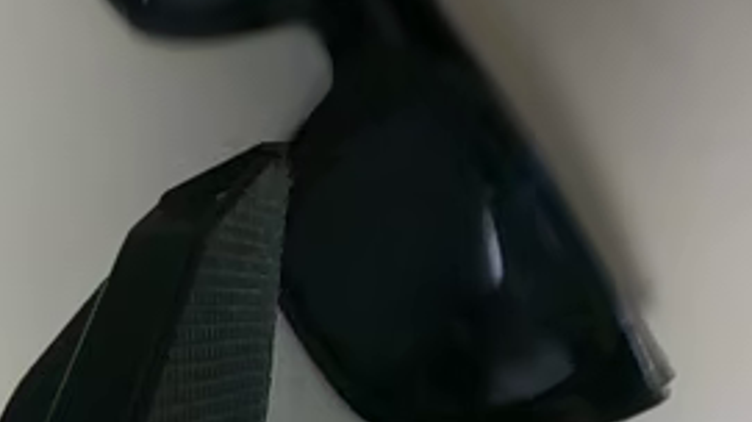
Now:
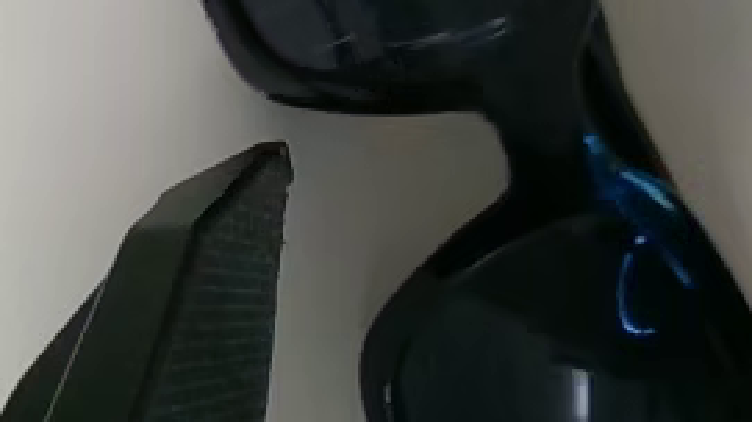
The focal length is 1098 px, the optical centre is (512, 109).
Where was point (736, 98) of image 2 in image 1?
out of view
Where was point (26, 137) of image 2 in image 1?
out of view
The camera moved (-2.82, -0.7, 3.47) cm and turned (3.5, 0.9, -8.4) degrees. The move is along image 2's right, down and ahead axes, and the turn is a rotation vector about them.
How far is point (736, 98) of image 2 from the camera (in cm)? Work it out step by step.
In image 1: out of view, so can't triangulate
Depth: about 15.1 cm
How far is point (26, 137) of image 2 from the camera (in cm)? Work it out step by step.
In image 1: out of view, so can't triangulate
Depth: about 14.6 cm
